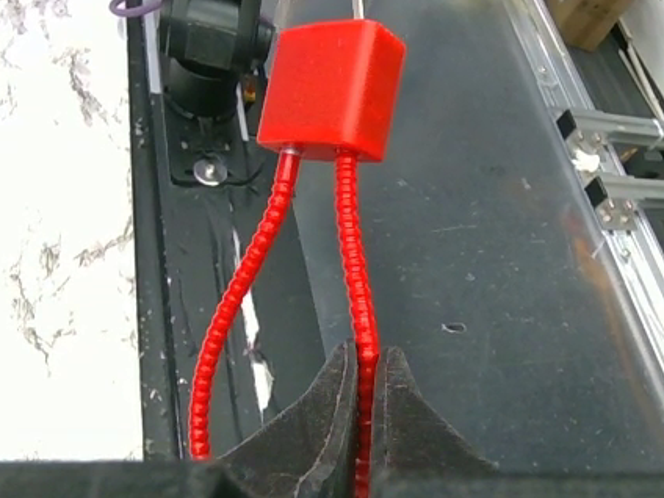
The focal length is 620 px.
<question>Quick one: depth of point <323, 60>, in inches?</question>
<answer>approximately 5.8 inches</answer>
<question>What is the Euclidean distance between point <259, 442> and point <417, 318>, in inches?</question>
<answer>approximately 19.5 inches</answer>
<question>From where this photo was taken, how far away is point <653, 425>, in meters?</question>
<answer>approximately 0.589 meters</answer>
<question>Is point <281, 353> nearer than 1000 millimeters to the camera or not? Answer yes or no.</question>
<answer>yes</answer>
